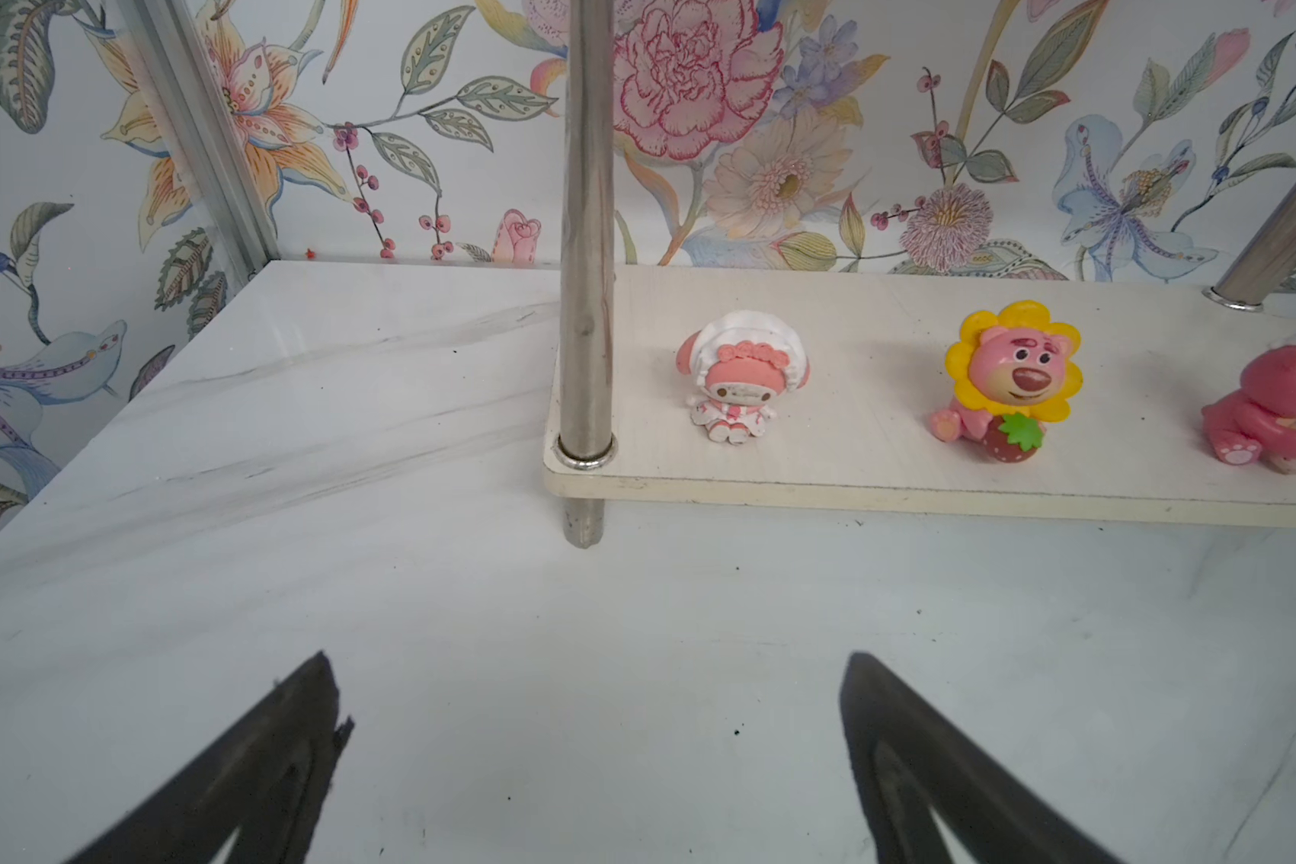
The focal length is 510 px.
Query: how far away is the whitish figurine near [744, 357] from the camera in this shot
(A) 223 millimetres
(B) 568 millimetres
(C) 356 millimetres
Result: A
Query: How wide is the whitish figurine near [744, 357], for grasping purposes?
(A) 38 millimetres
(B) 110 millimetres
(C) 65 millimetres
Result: C
